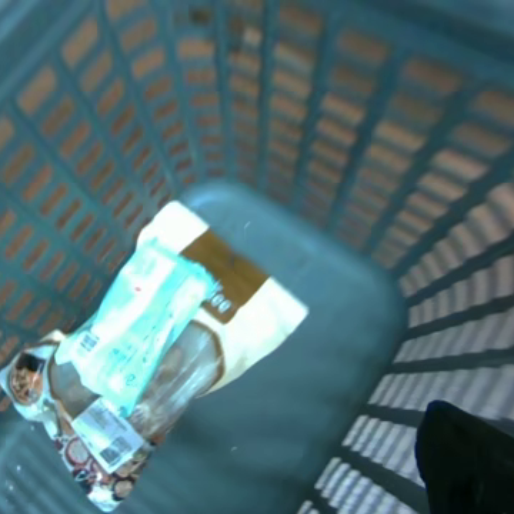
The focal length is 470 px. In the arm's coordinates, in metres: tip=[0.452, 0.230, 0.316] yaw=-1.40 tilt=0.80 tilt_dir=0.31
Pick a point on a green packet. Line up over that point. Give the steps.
Green packet: pixel (117, 347)
Going straight down, the gripper lands at: (238, 419)
Error right in the picture ~ -0.085 m
Error up in the picture ~ 0.049 m
Picture right, in the arm's axes = (cos(yaw), sin(yaw)) = (cos(-1.40), sin(-1.40)) = (0.170, -0.985)
Picture up, in the arm's axes = (-sin(yaw), cos(yaw)) = (0.985, 0.170)
Move = error right * picture right + error up * picture up = -0.085 * (0.170, -0.985) + 0.049 * (0.985, 0.170) = (0.034, 0.092) m
Target = tip + move = (0.452, 0.230) + (0.034, 0.092) = (0.486, 0.322) m
Length of the move = sqrt(0.034**2 + 0.092**2) = 0.098 m
Lined up already (within 0.02 m)? 0.098 >= 0.02, so no
